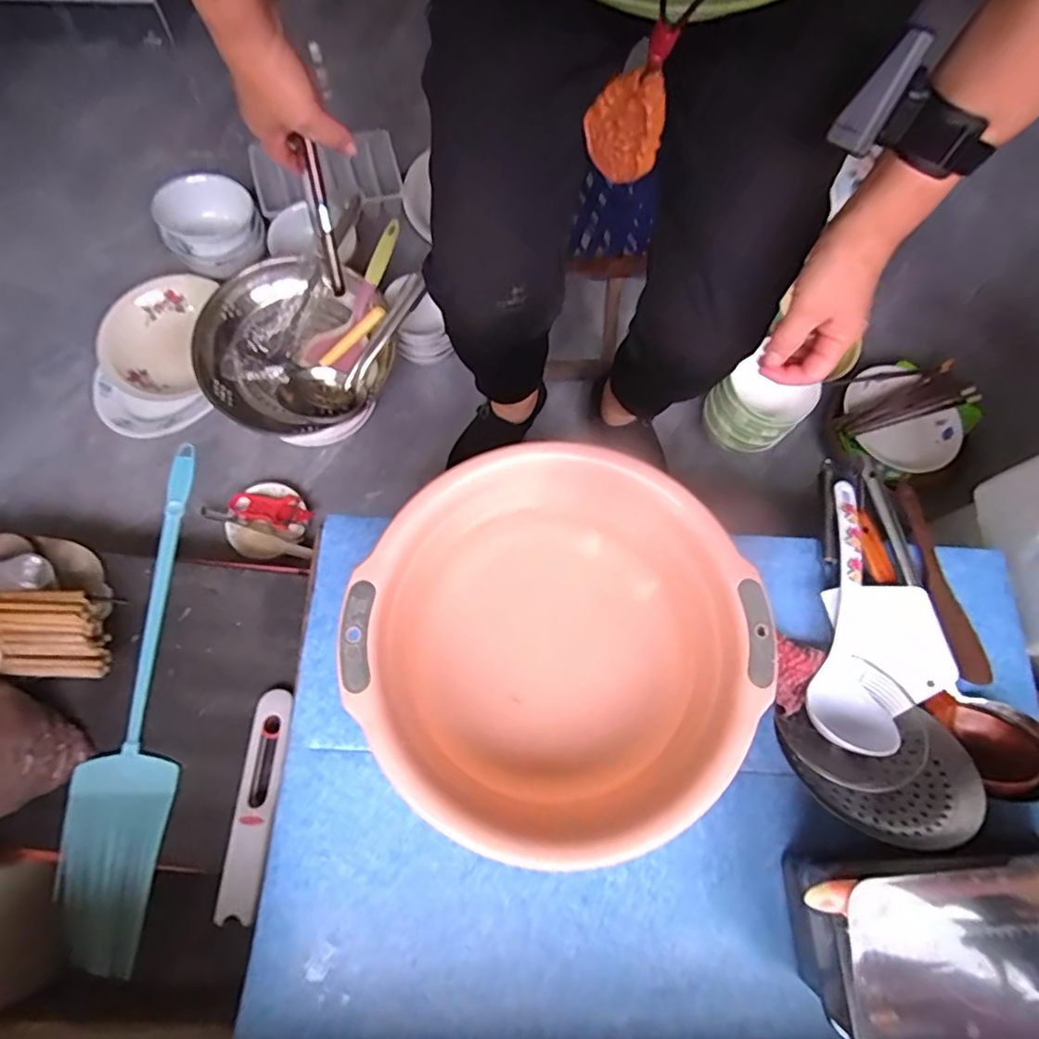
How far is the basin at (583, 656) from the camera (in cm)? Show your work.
Edge pixels: (335, 656), (776, 656)
Real size across the line of sight ≈ 40.0 cm
Size in the image = 776 - 335 = 441 px
Focal length ≈ 590 px
Depth = focal length * real size / size in the image = 590 * 40.0 / 441 = 53.5 cm
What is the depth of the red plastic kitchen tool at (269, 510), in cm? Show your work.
Edge pixels: (227, 505), (311, 513)
Real size across the line of sight ≈ 12.7 cm
Size in the image = sqrt((311 - 227)^2 + (513 - 505)^2) = 84 px
Depth = focal length * real size / size in the image = 590 * 12.7 / 84 = 89.2 cm
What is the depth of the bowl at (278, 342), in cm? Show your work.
Edge pixels: (191, 346), (395, 346)
Real size across the line of sight ≈ 30.2 cm
Size in the image = 395 - 191 = 204 px
Depth = focal length * real size / size in the image = 590 * 30.2 / 204 = 87.3 cm
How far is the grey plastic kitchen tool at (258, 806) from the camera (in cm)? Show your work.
Edge pixels: (279, 688), (232, 920)
Real size across the line of sight ≈ 27.0 cm
Size in the image = sqrt((279 - 232)^2 + (920 - 688)^2) = 237 px
Depth = focal length * real size / size in the image = 590 * 27.0 / 237 = 67.2 cm
